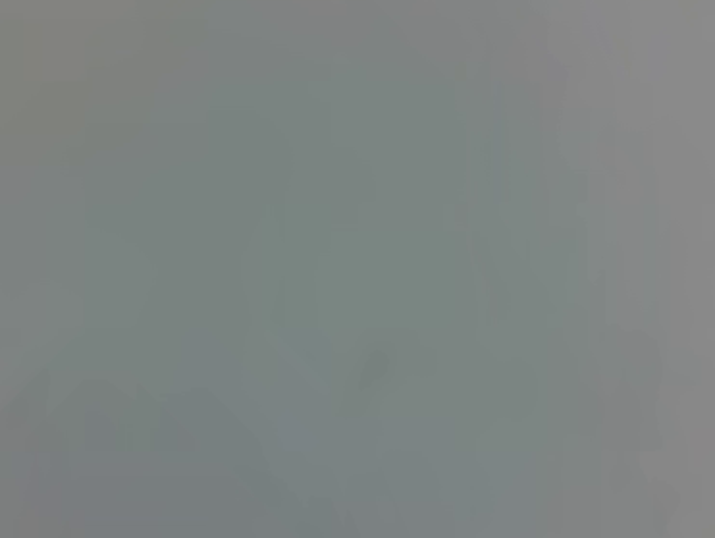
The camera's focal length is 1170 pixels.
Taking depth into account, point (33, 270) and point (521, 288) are 18 cm apart.
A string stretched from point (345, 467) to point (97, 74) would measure 19 cm.
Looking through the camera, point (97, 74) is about 47 cm away.
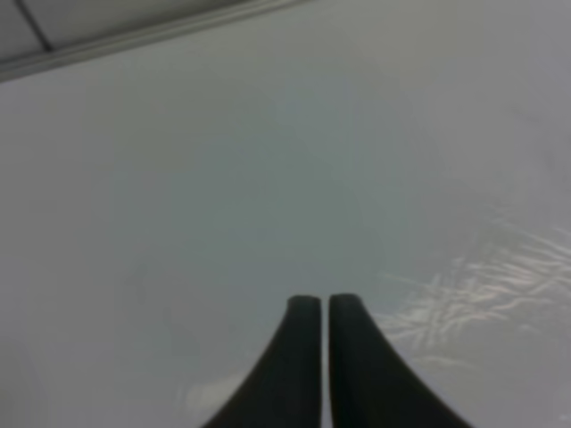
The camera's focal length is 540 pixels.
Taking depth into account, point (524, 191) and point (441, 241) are 9 cm apart.
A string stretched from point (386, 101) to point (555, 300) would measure 23 cm.
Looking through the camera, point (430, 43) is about 56 cm away.
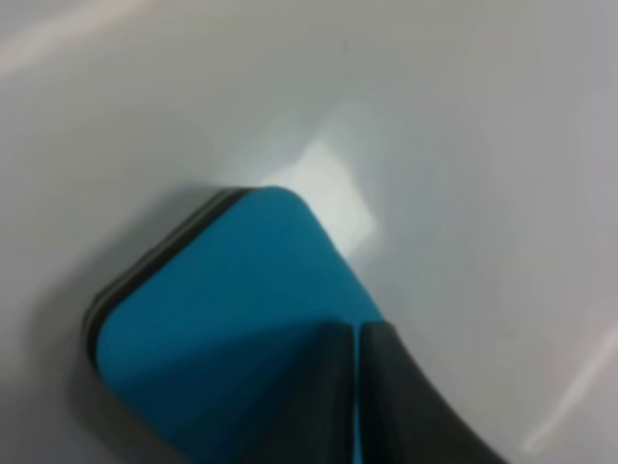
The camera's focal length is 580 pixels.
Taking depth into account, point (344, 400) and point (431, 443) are 2 cm apart.
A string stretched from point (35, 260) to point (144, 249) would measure 2 cm.
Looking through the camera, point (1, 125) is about 12 cm away.
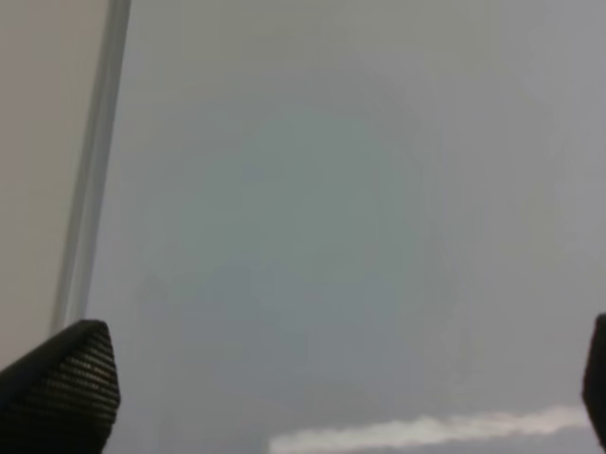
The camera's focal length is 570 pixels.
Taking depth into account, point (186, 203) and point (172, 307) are 8 cm apart.
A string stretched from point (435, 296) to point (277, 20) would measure 28 cm.
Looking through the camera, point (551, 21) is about 49 cm away.
